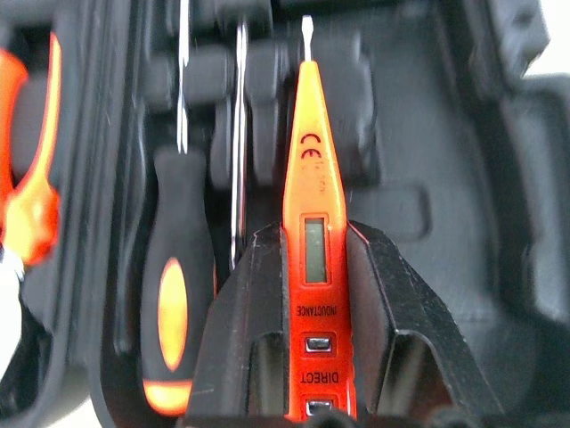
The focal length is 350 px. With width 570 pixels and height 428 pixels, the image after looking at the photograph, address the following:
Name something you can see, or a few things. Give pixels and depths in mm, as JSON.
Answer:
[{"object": "orange-and-black screwdriver", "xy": [174, 293], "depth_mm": 107}, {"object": "thin bare shaft", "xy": [239, 134], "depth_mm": 122}, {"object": "slim orange tester screwdriver", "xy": [313, 223], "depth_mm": 91}]

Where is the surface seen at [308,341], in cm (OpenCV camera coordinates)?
(0.6, 3.1, 8.6)

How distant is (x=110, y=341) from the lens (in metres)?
0.11

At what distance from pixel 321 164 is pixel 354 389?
0.06 metres

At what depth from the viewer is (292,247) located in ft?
0.29

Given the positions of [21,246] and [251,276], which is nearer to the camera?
[251,276]

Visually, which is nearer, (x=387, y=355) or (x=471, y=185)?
(x=387, y=355)

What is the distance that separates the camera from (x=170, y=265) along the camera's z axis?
4.31 inches

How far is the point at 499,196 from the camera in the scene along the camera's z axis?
0.11 meters

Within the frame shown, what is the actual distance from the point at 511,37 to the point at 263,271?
0.10 meters

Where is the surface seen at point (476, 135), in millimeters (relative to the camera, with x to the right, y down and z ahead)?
(63, -27, 116)

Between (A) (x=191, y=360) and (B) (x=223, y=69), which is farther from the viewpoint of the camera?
(B) (x=223, y=69)

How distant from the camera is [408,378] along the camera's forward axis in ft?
0.20

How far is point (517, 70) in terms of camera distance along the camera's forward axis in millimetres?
102

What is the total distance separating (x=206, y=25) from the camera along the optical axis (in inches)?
5.38

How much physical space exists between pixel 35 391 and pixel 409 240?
0.13m

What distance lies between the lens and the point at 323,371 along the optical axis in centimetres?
8.4

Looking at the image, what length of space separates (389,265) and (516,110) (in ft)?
0.23
